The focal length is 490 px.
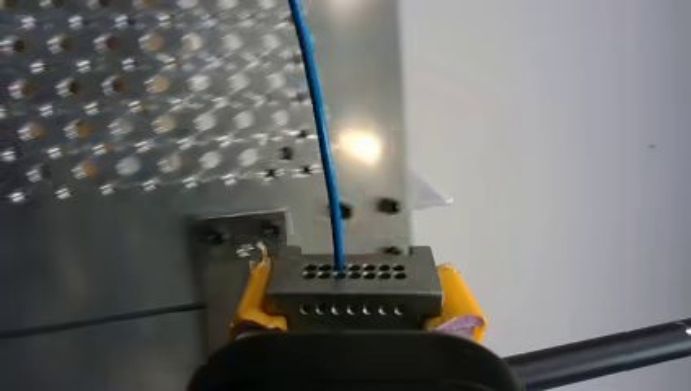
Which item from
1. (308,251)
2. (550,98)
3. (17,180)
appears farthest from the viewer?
(550,98)

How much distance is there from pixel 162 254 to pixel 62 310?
5.5 cm

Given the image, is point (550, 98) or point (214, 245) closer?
point (214, 245)

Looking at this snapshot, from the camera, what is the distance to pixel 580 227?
0.357 metres

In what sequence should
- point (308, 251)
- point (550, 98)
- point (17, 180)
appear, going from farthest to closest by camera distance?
1. point (550, 98)
2. point (308, 251)
3. point (17, 180)

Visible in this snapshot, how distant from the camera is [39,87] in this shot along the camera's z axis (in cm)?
23.3

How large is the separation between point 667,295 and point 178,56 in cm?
40.5

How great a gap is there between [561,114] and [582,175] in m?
0.047

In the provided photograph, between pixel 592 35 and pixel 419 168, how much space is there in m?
0.147

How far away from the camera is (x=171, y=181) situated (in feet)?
0.840

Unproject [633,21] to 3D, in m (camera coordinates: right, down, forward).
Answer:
(0.195, -0.128, 0.336)

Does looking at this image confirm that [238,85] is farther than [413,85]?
No

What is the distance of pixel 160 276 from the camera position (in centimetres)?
26.2

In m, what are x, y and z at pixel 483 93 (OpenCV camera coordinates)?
(0.087, -0.074, 0.316)

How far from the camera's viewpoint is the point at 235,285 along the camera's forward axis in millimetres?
270

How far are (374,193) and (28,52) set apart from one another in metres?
0.186

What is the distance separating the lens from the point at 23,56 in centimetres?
22.9

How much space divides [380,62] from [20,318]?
0.757ft

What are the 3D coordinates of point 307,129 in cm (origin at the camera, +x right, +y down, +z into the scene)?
(-2.2, -4.4, 27.1)

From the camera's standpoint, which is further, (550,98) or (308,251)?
(550,98)

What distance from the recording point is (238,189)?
0.871ft

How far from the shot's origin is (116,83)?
242 millimetres

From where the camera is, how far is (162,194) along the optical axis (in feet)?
0.839
